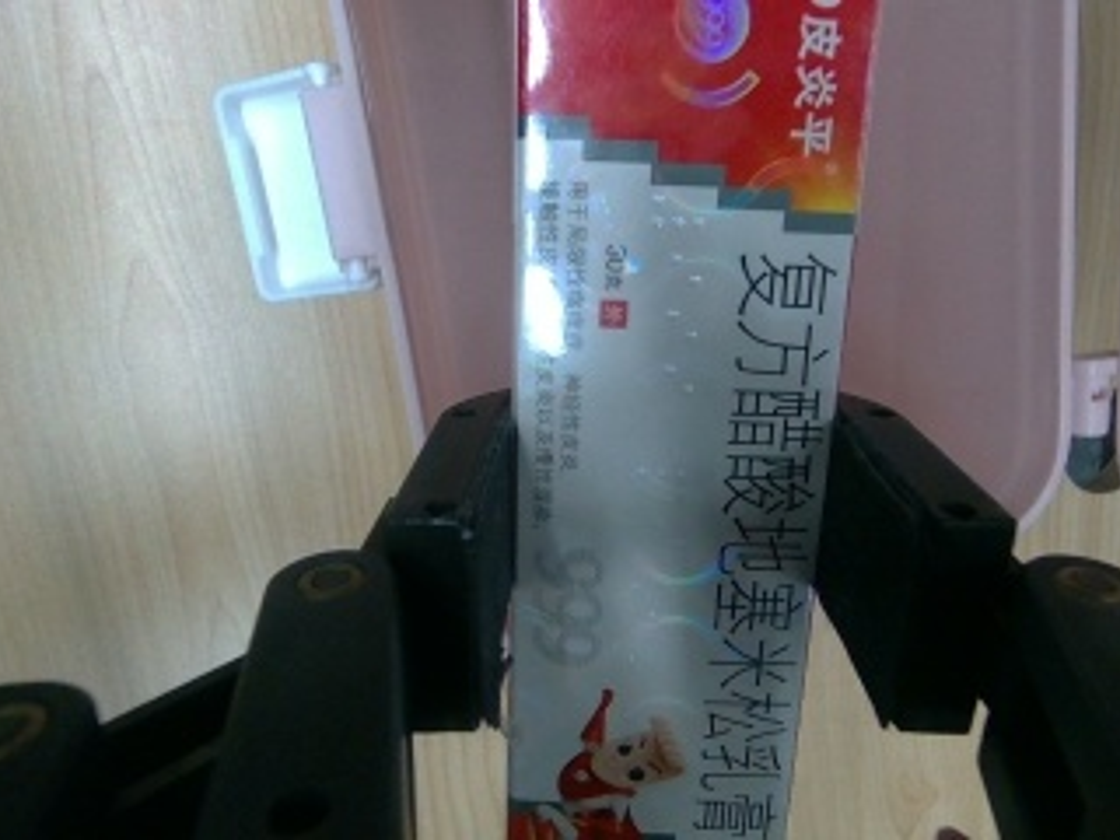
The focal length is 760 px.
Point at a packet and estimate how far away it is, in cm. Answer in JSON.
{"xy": [694, 96], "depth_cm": 7.3}
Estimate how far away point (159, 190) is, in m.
0.25
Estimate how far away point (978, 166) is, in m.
0.20
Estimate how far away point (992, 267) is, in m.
0.20
